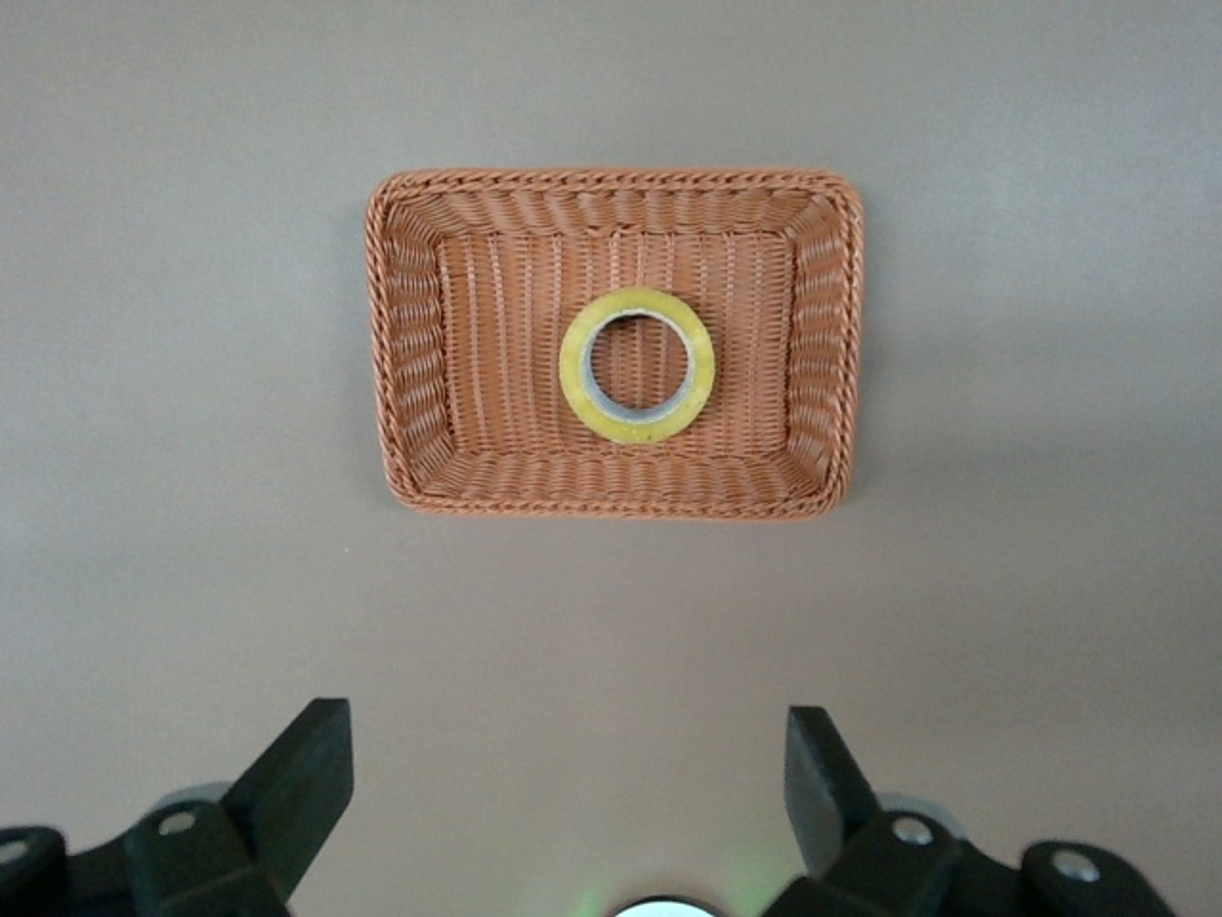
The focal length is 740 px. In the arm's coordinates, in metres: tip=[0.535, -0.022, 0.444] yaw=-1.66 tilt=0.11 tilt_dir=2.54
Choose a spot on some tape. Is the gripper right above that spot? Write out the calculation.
Tape: pixel (625, 425)
Where the gripper would land: (634, 441)
Error right in the image ≈ -0.006 m
Error up in the image ≈ 0.020 m
Image right, in the arm's axes = (cos(yaw), sin(yaw)) = (cos(-1.66), sin(-1.66)) = (-0.089, -0.996)
Image up, in the arm's axes = (-sin(yaw), cos(yaw)) = (0.996, -0.089)
Move = error right * image right + error up * image up = -0.006 * (-0.089, -0.996) + 0.020 * (0.996, -0.089) = (0.020, 0.004) m
New position = tip + move = (0.535, -0.022) + (0.020, 0.004) = (0.555, -0.018) m
Distance to move = sqrt(0.020^2 + 0.004^2) = 0.02040 m
Lined up (within 0.02 m)? 0.02040 >= 0.02, so no
